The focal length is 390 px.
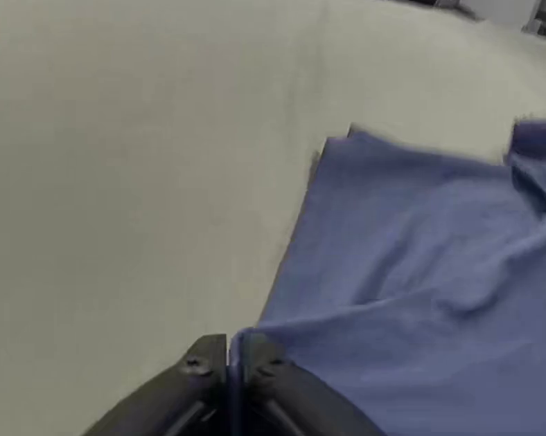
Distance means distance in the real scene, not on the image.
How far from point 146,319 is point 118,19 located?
56.0cm

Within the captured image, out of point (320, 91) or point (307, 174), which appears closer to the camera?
point (307, 174)

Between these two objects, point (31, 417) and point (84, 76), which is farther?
point (84, 76)

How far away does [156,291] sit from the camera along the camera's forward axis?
25.3 centimetres

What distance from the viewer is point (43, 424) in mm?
177

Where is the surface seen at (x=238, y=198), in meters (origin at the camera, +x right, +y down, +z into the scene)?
(-0.029, -0.016, 0.325)

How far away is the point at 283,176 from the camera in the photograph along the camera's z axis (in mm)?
353

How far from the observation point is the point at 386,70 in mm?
566

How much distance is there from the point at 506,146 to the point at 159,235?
0.455 m

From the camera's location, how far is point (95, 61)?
460 millimetres

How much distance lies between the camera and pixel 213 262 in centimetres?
27.7

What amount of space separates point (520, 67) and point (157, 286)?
2.989 feet

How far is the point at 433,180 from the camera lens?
0.364m

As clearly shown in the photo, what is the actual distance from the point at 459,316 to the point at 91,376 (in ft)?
0.709

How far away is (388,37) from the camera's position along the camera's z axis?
694 millimetres

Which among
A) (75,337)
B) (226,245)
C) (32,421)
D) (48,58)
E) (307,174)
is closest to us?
(32,421)

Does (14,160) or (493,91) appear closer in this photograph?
(14,160)

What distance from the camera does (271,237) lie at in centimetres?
30.2

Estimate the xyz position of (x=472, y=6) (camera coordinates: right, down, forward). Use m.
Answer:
(1.772, -1.746, 2.801)

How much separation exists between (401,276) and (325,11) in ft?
2.220

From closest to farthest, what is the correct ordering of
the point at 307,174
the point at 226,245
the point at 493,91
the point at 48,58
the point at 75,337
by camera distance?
the point at 75,337
the point at 226,245
the point at 307,174
the point at 48,58
the point at 493,91

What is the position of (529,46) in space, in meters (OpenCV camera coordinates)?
(0.772, -0.472, 0.938)

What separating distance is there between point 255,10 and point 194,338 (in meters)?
0.653
